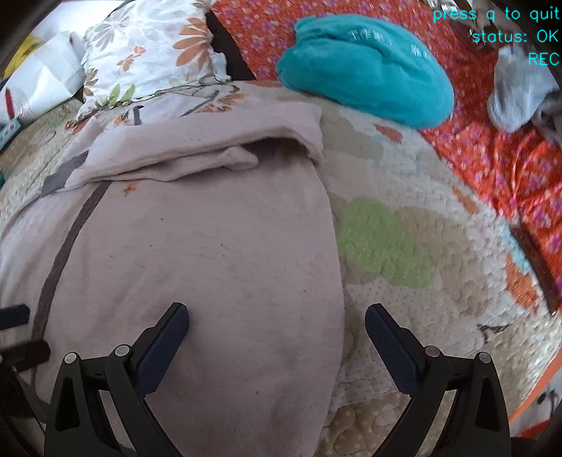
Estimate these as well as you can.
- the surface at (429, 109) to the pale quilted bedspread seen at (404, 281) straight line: 0.366 m
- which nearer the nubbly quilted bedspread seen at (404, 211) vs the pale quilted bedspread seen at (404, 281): the pale quilted bedspread
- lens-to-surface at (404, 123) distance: 0.315 m
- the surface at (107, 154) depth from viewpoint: 0.187 m
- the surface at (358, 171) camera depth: 0.214 m
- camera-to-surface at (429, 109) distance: 0.273 m
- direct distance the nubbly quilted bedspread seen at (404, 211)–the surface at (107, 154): 0.341 m
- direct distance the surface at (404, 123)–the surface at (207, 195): 0.386 m
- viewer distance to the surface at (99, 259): 0.118 m
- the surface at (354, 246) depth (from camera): 0.150 m
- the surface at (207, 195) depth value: 0.164 m
